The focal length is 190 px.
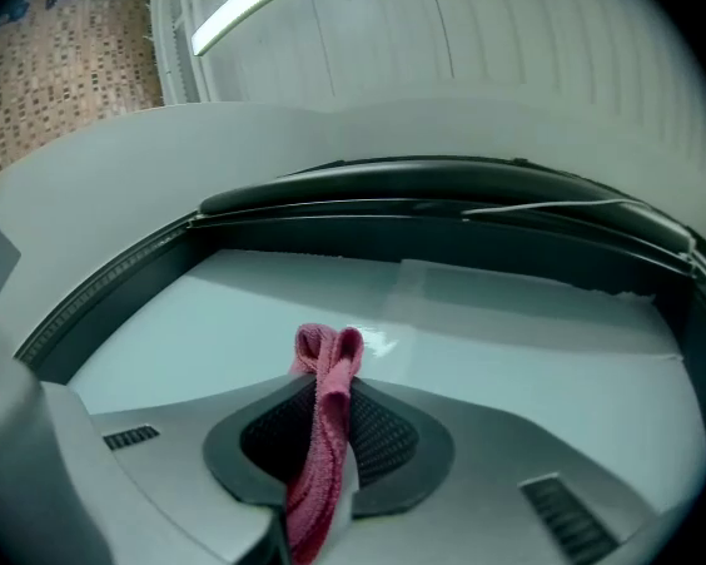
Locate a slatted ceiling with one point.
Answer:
(537, 39)

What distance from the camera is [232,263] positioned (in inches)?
11.54

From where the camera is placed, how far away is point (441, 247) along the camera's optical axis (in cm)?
20.3

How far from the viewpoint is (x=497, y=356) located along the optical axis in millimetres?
116

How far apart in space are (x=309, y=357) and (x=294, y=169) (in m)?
0.799

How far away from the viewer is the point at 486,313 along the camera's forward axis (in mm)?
150

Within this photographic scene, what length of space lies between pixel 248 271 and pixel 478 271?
0.310 m

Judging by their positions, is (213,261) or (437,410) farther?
(213,261)

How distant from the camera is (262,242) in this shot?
301 mm

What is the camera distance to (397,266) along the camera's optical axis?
0.229 meters

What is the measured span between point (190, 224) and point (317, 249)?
0.273 meters

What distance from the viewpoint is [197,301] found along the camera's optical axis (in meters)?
0.206

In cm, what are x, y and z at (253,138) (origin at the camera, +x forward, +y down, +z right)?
(47.6, -47.1, -31.2)

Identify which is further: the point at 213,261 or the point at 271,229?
the point at 213,261

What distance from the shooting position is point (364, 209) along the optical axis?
6.96 inches

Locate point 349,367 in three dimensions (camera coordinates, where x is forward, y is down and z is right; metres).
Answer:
(0.099, 0.047, -0.001)

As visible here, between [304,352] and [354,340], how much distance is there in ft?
0.101

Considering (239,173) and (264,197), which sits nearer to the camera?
(264,197)
